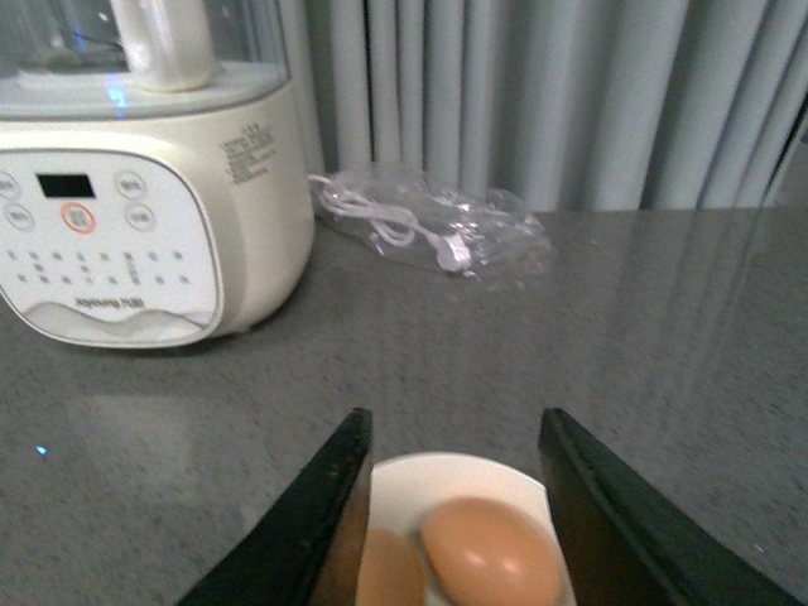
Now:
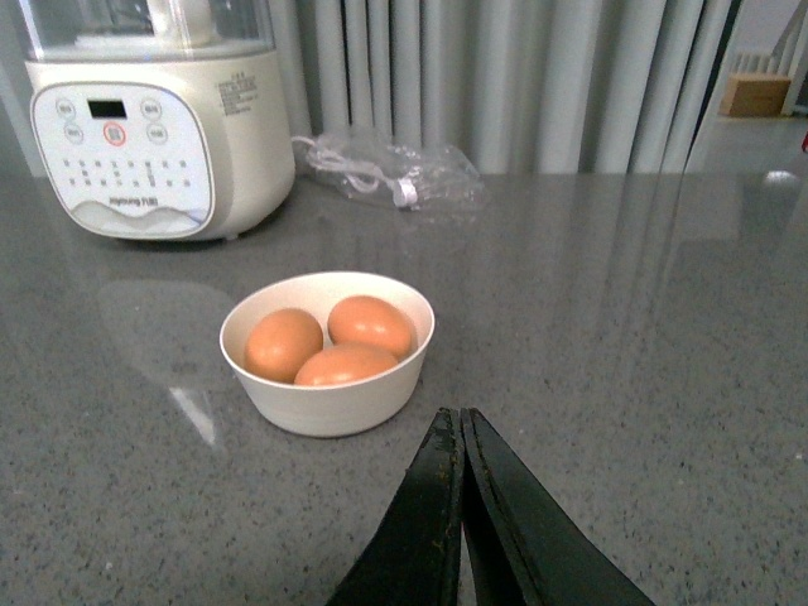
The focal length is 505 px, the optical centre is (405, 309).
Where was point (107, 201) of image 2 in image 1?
[73, 302]
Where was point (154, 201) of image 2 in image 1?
[139, 302]
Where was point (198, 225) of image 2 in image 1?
[201, 330]
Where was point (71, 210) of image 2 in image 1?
[23, 312]
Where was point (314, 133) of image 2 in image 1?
[330, 167]
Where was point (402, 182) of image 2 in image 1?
[452, 242]
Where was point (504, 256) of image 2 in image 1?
[604, 355]
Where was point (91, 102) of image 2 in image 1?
[42, 177]
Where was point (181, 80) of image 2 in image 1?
[172, 143]
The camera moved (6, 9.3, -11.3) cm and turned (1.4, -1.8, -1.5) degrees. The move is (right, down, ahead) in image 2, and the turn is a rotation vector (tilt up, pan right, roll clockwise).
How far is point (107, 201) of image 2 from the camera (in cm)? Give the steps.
Match in image 1: (73, 302)
Lens distortion: small
Corrected for the turn = (73, 302) rotated by (-1.4, 1.8, 1.5) degrees = (95, 306)
Parallax in y = 306 - 201 = 105 px
Pixels from centre = 306 - 309 = -3 px
Depth = (focal length · move down - pixels from centre · move ahead) / parallax = (505 · 9.3 - (-3) · (-11.3)) / 105 = (4696.5 - 33.9) / 105 = 4662.6 / 105 = 44.4 cm
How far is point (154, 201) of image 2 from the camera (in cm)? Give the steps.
Match in image 1: (139, 302)
Lens distortion: small
Corrected for the turn = (139, 302) rotated by (-1.4, 1.8, 1.5) degrees = (159, 308)
Parallax in y = 308 - 201 = 107 px
Pixels from centre = 308 - 309 = -1 px
Depth = (focal length · move down - pixels from centre · move ahead) / parallax = (505 · 9.3 - (-1) · (-11.3)) / 107 = (4696.5 - 11.3) / 107 = 4685.2 / 107 = 43.8 cm
